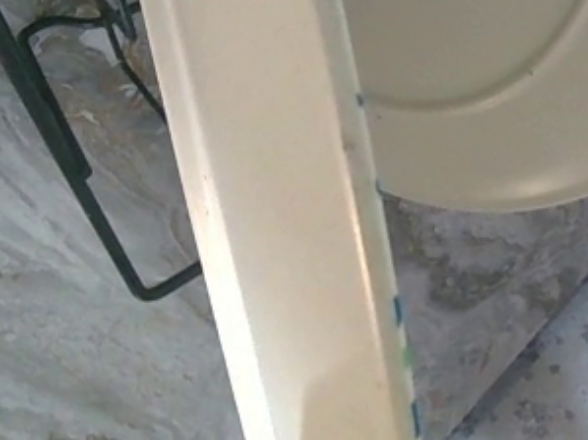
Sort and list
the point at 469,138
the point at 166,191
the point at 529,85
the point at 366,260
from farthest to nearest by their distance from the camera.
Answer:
1. the point at 166,191
2. the point at 469,138
3. the point at 529,85
4. the point at 366,260

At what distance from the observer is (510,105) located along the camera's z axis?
23.7cm

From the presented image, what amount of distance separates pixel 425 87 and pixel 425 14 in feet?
0.081

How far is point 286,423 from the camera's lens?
9.1cm

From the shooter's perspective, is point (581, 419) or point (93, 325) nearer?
point (93, 325)

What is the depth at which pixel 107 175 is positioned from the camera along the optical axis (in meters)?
0.398

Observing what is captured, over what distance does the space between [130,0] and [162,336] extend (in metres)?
0.209

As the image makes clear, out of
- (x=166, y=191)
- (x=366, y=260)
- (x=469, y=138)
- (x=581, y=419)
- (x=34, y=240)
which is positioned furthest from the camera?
(x=581, y=419)

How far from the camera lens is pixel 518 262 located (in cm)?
68.2

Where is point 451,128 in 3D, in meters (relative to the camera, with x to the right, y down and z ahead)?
(0.052, -0.030, 0.255)

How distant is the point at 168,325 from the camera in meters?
0.476

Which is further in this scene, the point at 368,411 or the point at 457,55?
the point at 457,55

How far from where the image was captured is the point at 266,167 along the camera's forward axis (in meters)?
0.082

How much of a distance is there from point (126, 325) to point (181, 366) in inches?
2.42

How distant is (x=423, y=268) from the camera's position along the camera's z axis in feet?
1.971

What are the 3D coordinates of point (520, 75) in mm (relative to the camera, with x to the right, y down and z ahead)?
(68, -44, 229)

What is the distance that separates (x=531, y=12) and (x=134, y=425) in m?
0.390

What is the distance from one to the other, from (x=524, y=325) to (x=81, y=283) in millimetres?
486

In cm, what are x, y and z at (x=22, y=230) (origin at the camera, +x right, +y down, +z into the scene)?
(-12.9, 0.6, 38.8)

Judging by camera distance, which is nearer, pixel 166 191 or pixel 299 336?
pixel 299 336

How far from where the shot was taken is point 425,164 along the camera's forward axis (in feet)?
0.873

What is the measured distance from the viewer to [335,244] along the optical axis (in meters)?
0.073
